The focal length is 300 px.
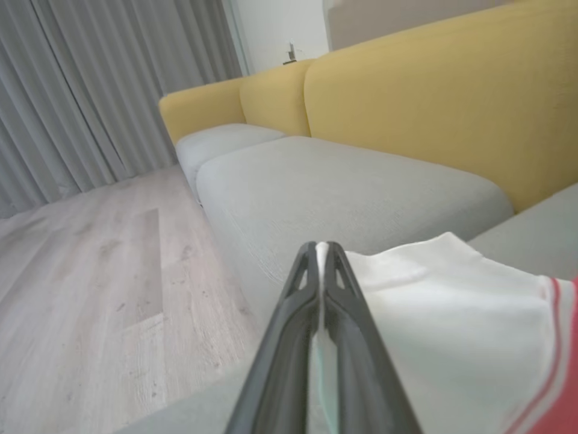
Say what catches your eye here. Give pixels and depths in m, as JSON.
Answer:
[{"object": "pale wood floor", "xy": [56, 290], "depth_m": 1.353}, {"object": "mustard-yellow sofa backrest", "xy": [466, 102], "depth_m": 0.652}]

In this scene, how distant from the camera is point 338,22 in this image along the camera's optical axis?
148.3 centimetres

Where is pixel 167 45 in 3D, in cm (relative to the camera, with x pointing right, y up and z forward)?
(-116.7, 165.1, 298.4)

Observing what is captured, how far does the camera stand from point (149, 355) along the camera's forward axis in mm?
858

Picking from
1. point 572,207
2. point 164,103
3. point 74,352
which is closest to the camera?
point 572,207

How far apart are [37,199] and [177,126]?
167.4cm

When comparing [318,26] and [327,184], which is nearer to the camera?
[327,184]

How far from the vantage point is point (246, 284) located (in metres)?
0.61

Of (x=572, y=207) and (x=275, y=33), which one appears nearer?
(x=572, y=207)

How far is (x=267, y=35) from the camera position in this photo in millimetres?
2317

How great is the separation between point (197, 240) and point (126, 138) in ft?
7.14

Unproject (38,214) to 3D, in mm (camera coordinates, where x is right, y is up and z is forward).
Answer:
(-2145, 16, 2684)

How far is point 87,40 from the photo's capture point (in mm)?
2743

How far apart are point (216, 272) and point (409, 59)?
0.97m

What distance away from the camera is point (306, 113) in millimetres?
1479

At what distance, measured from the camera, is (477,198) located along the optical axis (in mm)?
549

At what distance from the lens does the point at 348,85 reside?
3.547ft

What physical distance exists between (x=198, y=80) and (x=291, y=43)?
1.52 meters
